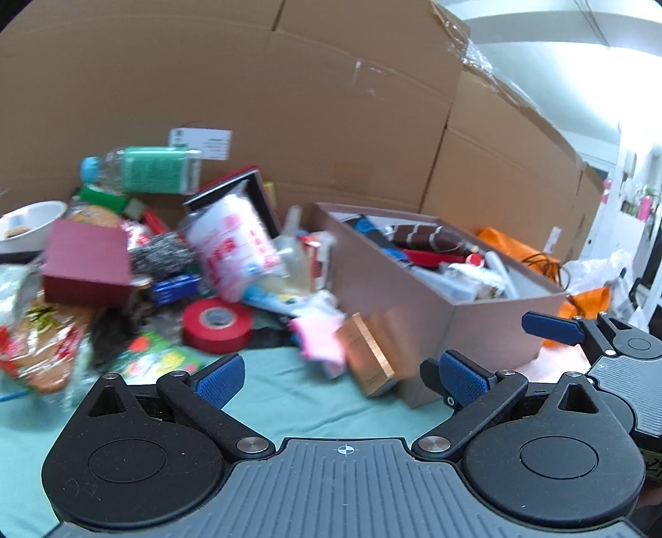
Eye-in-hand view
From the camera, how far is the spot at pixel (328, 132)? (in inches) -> 16.3 inches.
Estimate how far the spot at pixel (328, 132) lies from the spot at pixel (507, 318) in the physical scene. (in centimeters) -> 34.2 centimeters.
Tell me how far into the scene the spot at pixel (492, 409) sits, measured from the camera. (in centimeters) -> 7.2 centimeters.
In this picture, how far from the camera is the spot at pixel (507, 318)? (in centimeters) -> 27.9 centimeters.
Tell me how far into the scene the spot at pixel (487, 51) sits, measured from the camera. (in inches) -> 59.3 inches.
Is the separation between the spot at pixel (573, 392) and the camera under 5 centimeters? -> No.
